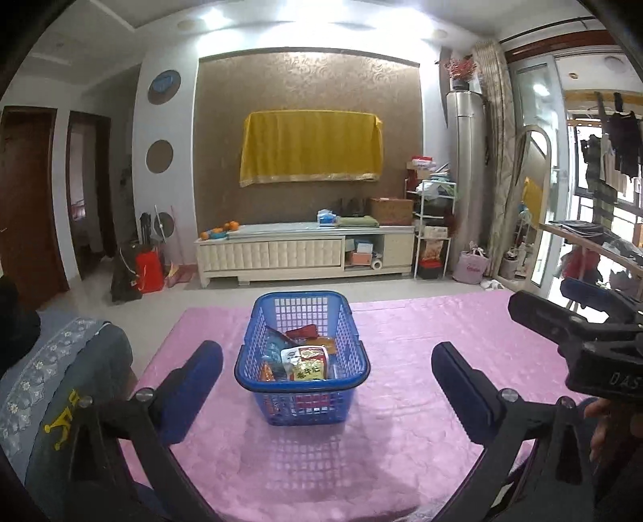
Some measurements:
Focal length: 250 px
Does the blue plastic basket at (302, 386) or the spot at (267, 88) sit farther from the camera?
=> spot at (267, 88)
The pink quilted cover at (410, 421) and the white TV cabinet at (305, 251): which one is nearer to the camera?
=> pink quilted cover
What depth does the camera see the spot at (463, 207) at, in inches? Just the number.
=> 66.6
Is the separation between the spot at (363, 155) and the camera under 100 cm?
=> No.
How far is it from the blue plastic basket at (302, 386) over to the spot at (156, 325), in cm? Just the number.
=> 140.3
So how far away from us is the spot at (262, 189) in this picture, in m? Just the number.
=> 1.829
